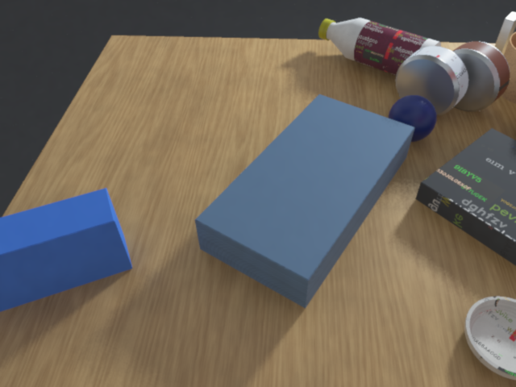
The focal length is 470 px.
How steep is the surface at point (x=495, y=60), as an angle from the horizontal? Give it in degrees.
around 32°
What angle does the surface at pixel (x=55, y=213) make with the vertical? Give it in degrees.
around 90°
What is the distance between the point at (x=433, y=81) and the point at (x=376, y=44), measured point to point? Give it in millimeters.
around 121 millimeters
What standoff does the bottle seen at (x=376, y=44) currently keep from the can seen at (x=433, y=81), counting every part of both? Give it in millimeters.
around 13 millimeters
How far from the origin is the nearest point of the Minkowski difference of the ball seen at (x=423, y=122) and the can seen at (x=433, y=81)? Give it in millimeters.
around 20 millimeters
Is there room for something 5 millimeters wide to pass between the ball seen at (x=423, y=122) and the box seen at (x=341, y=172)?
yes
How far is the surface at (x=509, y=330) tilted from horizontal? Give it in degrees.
around 0°
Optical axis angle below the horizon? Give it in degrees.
around 46°
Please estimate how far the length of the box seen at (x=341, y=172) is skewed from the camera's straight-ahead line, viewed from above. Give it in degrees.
around 35°
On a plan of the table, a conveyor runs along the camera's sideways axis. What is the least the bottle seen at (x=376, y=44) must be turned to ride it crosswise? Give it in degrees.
around 51°
